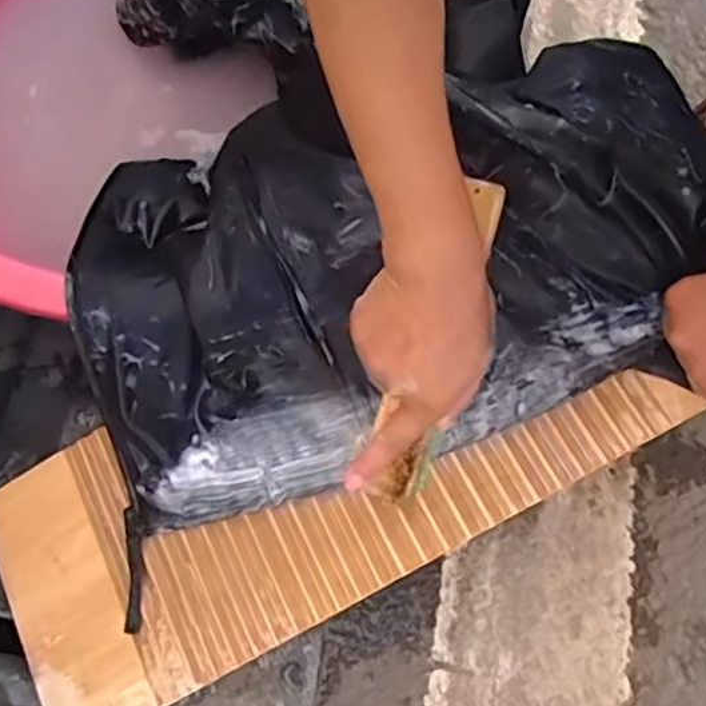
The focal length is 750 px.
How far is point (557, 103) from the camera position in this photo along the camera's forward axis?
0.462m

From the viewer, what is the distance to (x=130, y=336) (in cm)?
51.1

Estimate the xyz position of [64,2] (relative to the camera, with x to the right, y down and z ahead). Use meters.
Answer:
(-0.307, -0.373, 0.751)

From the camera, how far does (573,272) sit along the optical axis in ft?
1.484

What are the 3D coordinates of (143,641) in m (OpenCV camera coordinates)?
(-0.147, 0.200, 0.542)

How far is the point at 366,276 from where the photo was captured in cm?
50.3

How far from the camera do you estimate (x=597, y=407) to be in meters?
0.482

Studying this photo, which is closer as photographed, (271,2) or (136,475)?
(136,475)

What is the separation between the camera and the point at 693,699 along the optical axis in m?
0.597

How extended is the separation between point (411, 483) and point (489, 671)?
203 mm

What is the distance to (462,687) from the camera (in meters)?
0.590

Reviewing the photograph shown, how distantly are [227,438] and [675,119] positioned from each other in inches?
14.66

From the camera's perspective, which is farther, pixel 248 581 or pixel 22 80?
pixel 22 80

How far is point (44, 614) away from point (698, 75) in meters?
0.802

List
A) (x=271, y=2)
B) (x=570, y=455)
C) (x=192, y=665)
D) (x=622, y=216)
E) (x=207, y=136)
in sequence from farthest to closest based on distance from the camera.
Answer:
(x=207, y=136) → (x=271, y=2) → (x=192, y=665) → (x=570, y=455) → (x=622, y=216)

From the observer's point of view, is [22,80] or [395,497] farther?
[22,80]

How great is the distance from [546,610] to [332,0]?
18.90 inches

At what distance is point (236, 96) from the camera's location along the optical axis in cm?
70.6

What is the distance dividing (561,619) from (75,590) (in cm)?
36.9

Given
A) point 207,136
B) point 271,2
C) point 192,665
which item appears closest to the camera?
point 192,665

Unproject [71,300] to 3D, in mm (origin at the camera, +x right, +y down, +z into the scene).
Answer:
(-195, -37, 510)

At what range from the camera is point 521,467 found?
48.7cm
